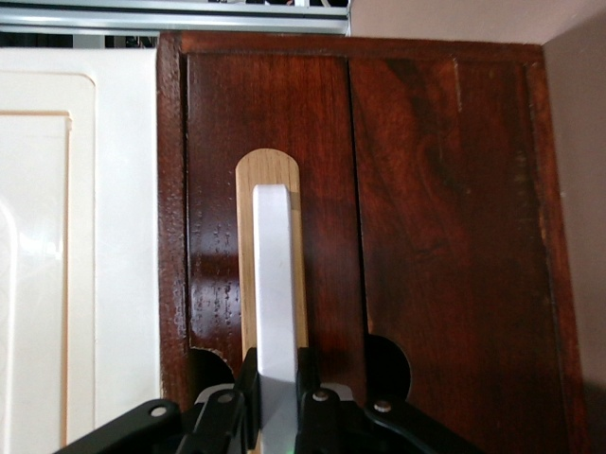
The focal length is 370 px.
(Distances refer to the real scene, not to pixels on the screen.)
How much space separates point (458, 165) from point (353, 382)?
117 millimetres

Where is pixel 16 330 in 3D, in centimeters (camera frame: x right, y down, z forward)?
(-12.7, 4.3, 16.1)

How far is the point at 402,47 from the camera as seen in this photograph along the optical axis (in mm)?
186

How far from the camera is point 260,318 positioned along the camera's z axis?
141 millimetres

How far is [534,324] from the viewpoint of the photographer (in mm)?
181

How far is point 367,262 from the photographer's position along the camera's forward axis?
0.17 meters

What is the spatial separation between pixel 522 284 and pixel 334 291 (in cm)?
9.5

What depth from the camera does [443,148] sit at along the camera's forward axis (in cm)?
18.3

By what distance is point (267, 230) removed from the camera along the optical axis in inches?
5.71

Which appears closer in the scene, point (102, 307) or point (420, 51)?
point (102, 307)

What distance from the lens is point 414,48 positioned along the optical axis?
0.19 meters

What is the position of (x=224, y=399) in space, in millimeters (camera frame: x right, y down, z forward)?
(-25, 52, 114)

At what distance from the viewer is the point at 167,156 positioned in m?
0.17

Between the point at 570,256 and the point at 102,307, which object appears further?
the point at 570,256

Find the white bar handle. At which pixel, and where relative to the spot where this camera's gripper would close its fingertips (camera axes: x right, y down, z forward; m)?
(274, 284), offset (0.000, -0.032, -0.022)

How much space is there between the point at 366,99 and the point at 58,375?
0.19 meters

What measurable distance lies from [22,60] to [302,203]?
0.15 meters

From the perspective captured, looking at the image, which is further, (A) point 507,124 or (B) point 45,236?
(A) point 507,124
